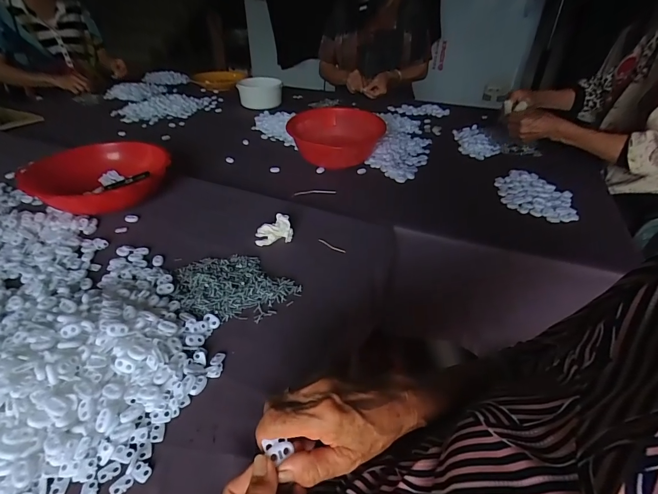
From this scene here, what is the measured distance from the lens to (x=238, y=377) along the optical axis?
0.412m

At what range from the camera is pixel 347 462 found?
266 mm

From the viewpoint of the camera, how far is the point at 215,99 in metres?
1.408

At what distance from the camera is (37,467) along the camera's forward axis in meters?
0.319

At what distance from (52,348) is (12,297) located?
0.535ft

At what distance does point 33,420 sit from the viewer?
13.10 inches

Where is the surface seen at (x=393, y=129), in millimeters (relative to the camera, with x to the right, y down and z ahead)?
(189, -344, 1065)

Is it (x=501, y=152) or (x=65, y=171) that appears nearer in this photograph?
(x=65, y=171)

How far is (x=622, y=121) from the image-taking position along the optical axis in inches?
35.60

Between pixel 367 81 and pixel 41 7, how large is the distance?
1.248 metres

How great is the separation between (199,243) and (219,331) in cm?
19.5

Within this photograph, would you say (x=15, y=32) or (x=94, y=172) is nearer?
(x=94, y=172)

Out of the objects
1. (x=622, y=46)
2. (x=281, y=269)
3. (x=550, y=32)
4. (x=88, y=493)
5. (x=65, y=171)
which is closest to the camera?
(x=88, y=493)

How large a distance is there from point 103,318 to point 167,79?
1.509 m

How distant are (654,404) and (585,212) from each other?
2.766 feet

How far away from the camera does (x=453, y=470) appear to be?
8.86 inches

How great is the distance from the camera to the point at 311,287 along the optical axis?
54.5cm

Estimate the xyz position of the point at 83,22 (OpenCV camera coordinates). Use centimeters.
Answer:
(-104.4, -95.5, 154.1)

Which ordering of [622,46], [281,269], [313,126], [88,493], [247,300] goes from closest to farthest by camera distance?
[88,493], [247,300], [281,269], [313,126], [622,46]

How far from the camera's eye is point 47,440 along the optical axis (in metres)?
0.328

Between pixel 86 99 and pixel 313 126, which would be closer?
pixel 313 126

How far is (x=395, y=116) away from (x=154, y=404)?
1.123 metres

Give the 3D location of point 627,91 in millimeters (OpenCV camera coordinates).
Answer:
(753, -392, 916)
